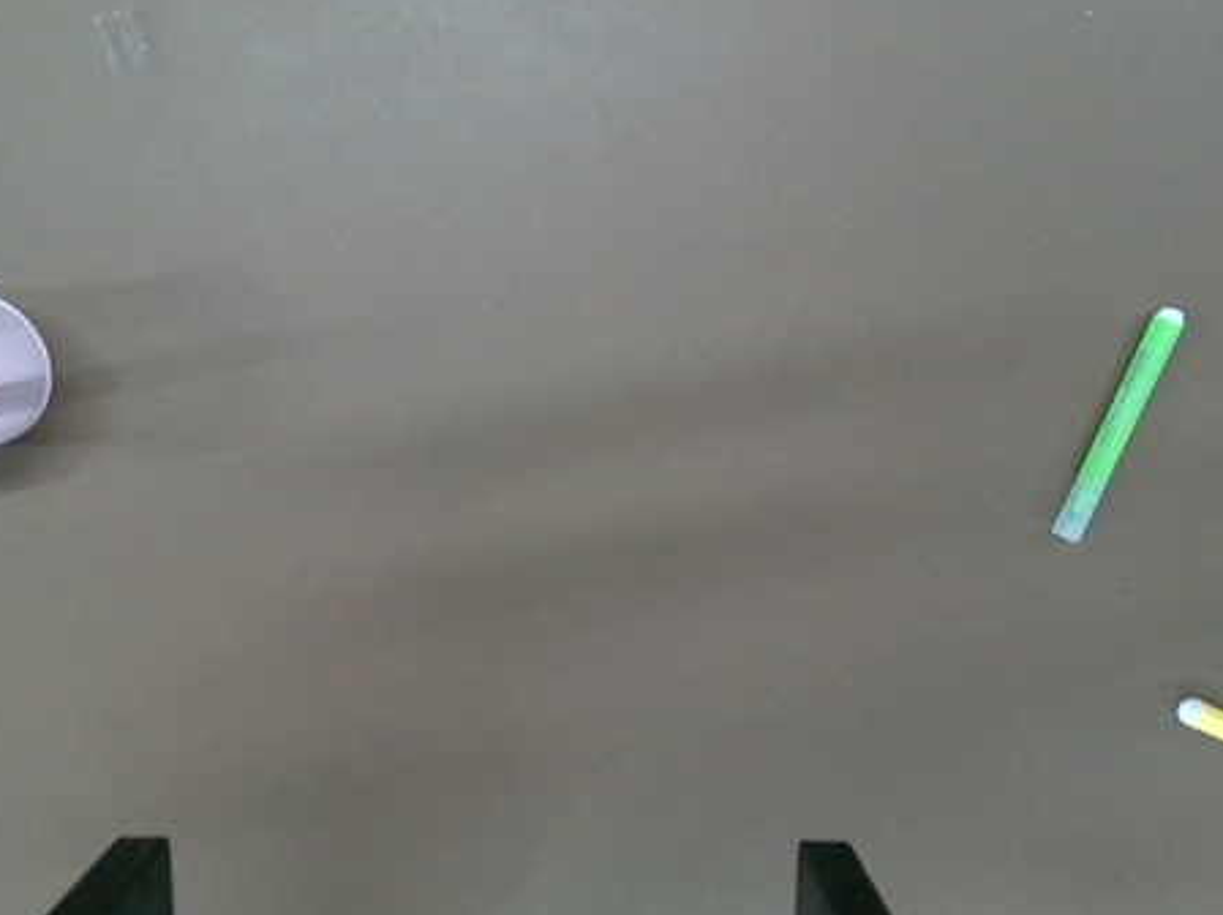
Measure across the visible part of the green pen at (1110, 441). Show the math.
True size ≈ 13.0 cm
Endpoints: (1064, 538), (1173, 309)
Apparent size = √((1173 - 1064)² + (538 - 309)²) = 254 px
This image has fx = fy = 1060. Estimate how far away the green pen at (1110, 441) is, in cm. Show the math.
Distance from the camera = focal length · true size / apparent size = 1060 · 13.0 / 254 = 54.3 cm
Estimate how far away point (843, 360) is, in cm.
54.8
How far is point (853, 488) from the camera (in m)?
0.56
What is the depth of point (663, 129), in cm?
51.6
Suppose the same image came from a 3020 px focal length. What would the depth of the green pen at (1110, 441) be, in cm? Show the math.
Distance from the camera = focal length · true size / apparent size = 3020 · 13.0 / 254 = 154.6 cm
